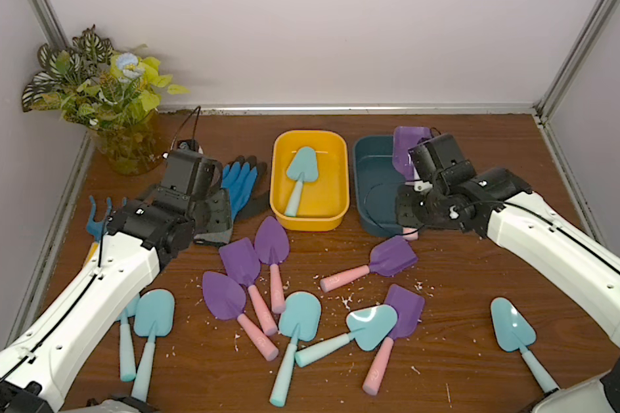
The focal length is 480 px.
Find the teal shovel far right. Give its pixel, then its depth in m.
(513, 333), 0.857 m
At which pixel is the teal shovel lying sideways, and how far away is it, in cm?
(367, 326), 87.5 cm
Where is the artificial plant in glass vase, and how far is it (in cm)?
(112, 90), 99.6 cm
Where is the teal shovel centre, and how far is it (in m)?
(299, 316), 0.884 m
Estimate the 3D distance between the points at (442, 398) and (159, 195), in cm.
58.5
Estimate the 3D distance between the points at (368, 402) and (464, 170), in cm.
43.6
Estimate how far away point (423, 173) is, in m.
0.665
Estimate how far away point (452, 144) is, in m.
0.650
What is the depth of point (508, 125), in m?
1.221
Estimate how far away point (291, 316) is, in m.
0.885
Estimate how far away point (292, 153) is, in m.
1.123
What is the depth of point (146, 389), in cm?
80.0
